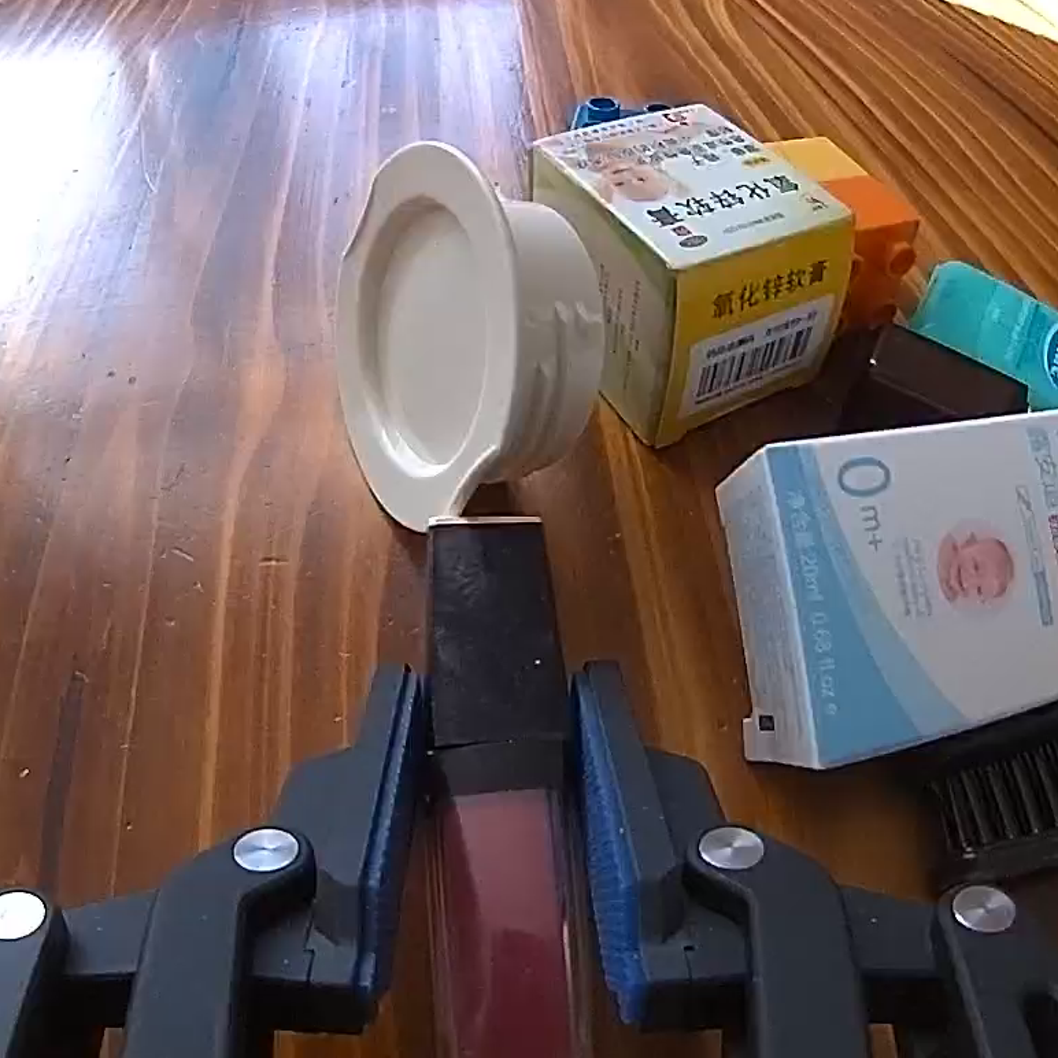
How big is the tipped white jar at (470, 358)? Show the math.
Actual size ≈ 5.1 cm
Edge pixels: (470, 159), (470, 496)
Size in the image = 496 − 159 = 337 px
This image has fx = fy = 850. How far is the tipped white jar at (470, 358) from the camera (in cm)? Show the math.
Distance = focal length × actual size ÷ size in the image = 850 × 5.1 ÷ 337 = 12.9 cm
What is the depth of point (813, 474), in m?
0.111
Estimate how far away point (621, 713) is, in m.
0.106
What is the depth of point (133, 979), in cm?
6.5
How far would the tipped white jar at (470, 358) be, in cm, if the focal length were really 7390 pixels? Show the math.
Distance = focal length × actual size ÷ size in the image = 7390 × 5.1 ÷ 337 = 111.8 cm
